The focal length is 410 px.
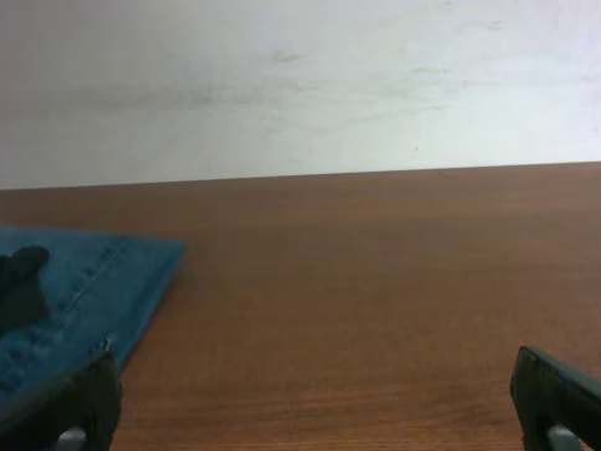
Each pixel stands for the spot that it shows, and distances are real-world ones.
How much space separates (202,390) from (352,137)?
41.7cm

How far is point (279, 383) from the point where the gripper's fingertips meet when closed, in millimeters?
218

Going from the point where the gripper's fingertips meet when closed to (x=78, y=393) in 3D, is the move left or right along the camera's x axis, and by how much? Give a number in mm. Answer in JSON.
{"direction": "left", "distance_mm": 47}

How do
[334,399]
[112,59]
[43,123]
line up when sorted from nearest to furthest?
1. [334,399]
2. [112,59]
3. [43,123]

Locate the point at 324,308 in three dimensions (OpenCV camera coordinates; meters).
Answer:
(0.022, 0.074, 0.363)

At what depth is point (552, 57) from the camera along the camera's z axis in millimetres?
530

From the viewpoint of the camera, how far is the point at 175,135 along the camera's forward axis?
0.606m

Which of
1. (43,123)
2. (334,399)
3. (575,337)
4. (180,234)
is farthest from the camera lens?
(43,123)

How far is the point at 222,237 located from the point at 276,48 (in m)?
0.262

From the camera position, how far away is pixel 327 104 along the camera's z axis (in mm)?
574

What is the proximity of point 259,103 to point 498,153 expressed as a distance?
36.4 cm

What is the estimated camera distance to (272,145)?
1.994ft

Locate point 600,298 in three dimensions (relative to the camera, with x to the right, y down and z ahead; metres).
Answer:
(0.265, 0.065, 0.344)

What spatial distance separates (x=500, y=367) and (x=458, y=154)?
1.274 feet

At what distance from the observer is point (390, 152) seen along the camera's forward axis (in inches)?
23.85

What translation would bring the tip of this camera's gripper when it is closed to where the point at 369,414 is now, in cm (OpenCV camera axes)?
(4.3, 9.2, 17.4)

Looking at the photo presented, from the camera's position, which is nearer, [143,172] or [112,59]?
[112,59]

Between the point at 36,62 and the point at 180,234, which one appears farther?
the point at 36,62

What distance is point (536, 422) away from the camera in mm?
83

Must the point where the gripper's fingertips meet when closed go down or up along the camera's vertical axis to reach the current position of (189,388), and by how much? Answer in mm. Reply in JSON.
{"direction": "down", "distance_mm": 85}

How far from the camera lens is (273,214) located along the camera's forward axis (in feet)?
1.724

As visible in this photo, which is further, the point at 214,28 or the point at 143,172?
the point at 143,172

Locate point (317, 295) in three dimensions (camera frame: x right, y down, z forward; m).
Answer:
(0.016, 0.065, 0.381)

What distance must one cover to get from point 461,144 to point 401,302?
33.6 centimetres

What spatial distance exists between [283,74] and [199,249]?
26.8cm

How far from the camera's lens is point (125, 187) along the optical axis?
63.4cm

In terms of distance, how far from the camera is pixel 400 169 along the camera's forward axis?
2.031 ft
